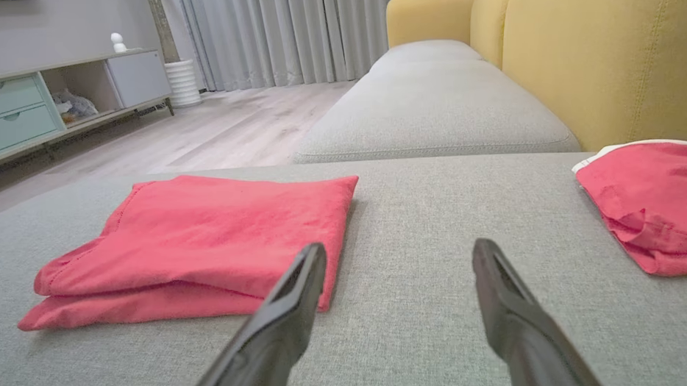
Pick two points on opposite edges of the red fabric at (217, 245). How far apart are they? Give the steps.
True span ≈ 22.0 cm
Endpoints: (62, 256), (342, 237)
Span in pixels = √((342 − 62)² + (256 − 237)²) = 281 px
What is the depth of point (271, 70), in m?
3.729
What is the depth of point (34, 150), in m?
2.123
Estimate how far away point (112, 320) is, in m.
0.242
